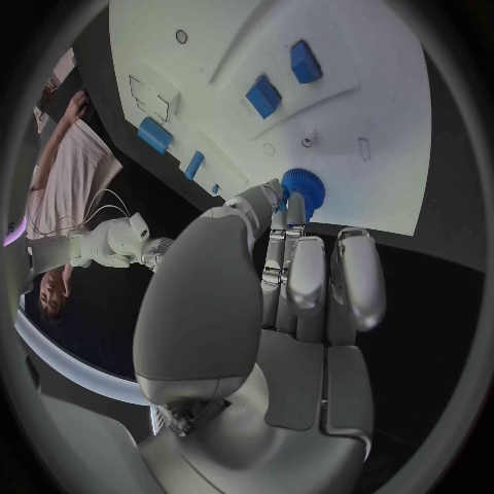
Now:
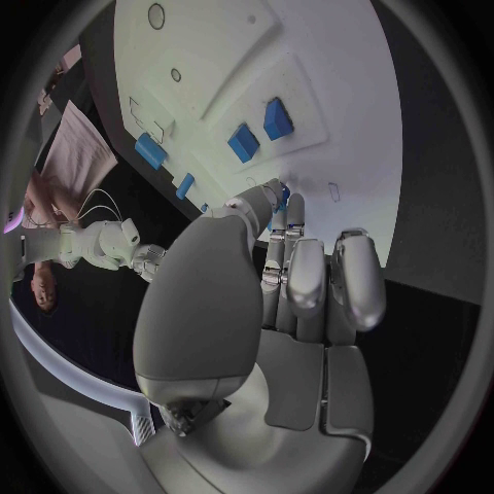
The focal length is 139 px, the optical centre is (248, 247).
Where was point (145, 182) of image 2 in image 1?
[151, 176]
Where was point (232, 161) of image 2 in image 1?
[247, 124]
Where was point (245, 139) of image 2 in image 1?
[265, 92]
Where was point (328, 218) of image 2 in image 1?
[356, 182]
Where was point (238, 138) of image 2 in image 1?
[258, 88]
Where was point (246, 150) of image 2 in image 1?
[268, 101]
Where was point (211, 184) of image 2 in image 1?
[223, 159]
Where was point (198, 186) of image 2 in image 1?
[207, 165]
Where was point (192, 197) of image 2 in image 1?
[202, 178]
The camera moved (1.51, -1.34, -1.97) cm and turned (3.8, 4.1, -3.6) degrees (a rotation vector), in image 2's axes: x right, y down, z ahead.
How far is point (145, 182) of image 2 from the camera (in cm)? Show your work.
Same point in image 1: (151, 176)
Lens distortion: too large to triangulate
Depth ≈ 52.3 cm
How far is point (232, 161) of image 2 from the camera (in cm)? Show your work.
Same point in image 1: (247, 124)
Lens distortion: too large to triangulate
Depth ≈ 14.9 cm
